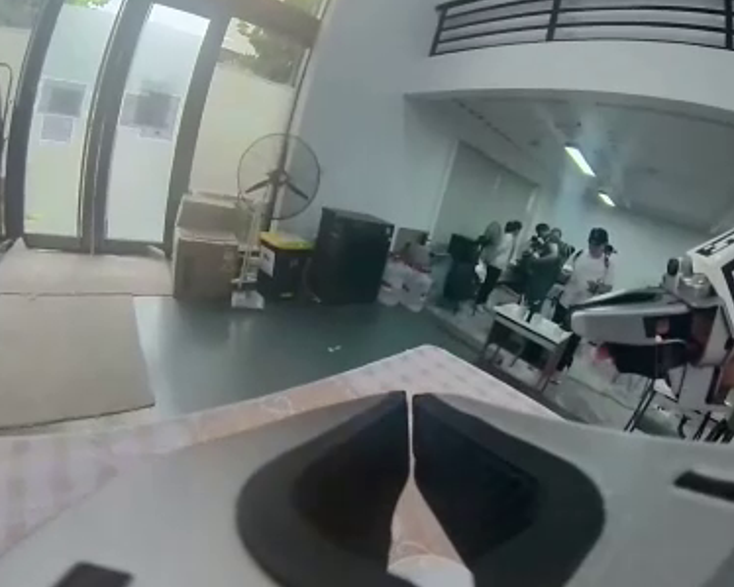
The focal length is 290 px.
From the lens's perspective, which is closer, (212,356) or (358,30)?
(212,356)

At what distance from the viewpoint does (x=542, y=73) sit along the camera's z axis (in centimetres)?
162.6

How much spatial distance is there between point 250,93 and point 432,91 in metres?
1.912

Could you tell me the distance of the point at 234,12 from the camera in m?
1.918

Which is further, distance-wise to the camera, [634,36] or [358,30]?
[358,30]

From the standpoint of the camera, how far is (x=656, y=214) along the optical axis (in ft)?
12.421

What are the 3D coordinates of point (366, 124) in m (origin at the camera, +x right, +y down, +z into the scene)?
(-0.046, -1.882, 2.954)

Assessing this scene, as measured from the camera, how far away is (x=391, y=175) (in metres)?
3.439

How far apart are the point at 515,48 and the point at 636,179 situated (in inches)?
114.53

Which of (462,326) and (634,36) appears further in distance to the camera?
(462,326)

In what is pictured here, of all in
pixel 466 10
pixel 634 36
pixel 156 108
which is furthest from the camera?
pixel 466 10

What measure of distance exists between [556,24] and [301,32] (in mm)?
2531

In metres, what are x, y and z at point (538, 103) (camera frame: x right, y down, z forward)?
(1.863, -2.061, 2.453)

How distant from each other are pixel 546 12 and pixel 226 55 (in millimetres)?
3082

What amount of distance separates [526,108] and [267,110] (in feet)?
9.780

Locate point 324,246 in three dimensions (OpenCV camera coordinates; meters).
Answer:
(-0.406, -0.442, 2.767)

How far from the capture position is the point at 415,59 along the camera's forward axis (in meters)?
2.833

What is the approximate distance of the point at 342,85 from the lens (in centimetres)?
262.6

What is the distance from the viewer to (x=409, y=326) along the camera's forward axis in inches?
114.12

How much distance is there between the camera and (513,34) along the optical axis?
6.492 ft

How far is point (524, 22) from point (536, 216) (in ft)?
15.443

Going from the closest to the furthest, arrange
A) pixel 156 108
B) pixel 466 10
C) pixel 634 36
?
pixel 634 36 → pixel 156 108 → pixel 466 10

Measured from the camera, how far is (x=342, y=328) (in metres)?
2.521
